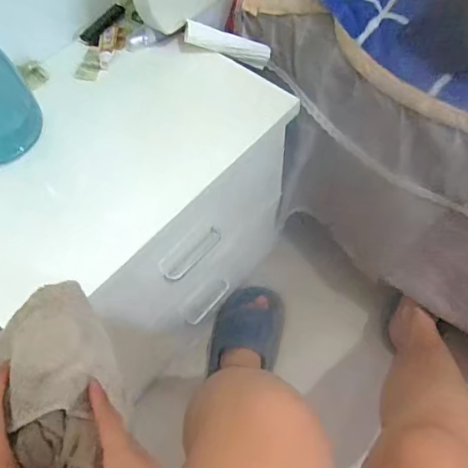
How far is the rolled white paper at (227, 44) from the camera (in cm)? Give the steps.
Edges: (184, 30), (270, 58)
Actual size: about 13.1 cm
Apparent size = sqrt((270 - 184)^2 + (58 - 30)^2) = 90 px
Focal length: about 470 px
Depth = focal length * actual size / apparent size = 470 * 13.1 / 90 = 68.4 cm
